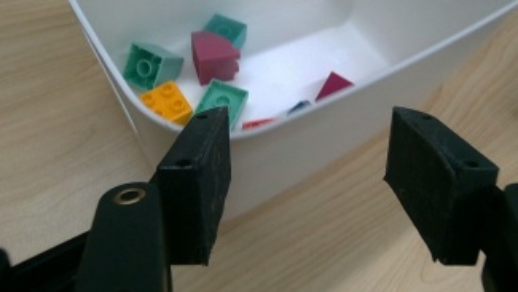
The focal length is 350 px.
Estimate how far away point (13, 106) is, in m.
0.258
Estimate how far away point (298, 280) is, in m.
0.233
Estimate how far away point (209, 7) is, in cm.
30.4
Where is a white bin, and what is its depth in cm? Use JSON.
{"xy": [341, 15], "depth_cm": 36.1}
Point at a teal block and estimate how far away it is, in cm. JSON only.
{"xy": [155, 64], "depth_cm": 26.8}
